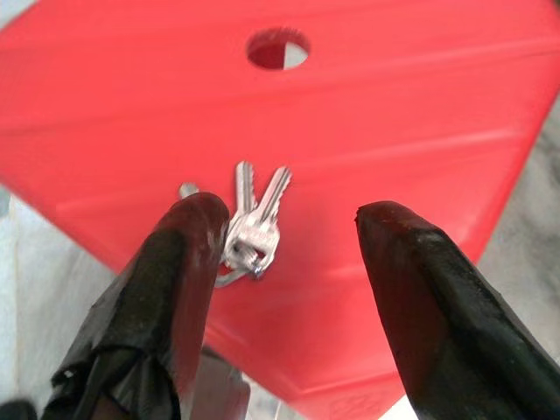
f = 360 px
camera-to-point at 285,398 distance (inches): 5
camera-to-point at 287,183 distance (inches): 6
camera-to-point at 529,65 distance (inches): 7
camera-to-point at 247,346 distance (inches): 5
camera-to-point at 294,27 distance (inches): 7
